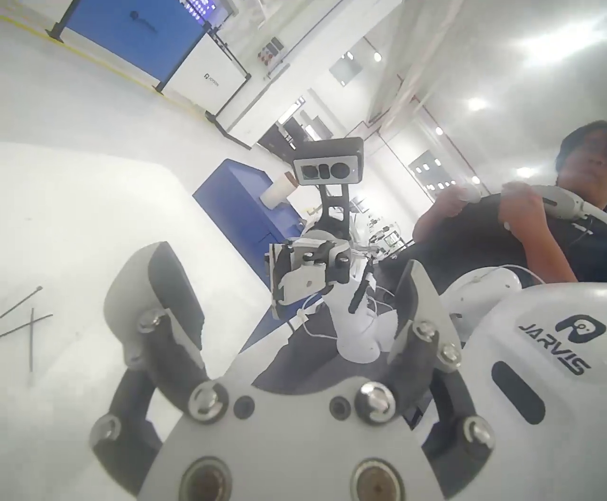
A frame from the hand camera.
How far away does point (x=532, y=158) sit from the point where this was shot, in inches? 183.7 in
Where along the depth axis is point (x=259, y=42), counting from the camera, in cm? 382.3 cm
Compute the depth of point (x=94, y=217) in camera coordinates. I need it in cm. 43.3 cm
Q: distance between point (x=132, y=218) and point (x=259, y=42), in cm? 488.4 cm
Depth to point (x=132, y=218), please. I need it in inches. 20.0 in
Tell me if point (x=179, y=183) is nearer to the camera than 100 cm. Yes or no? yes
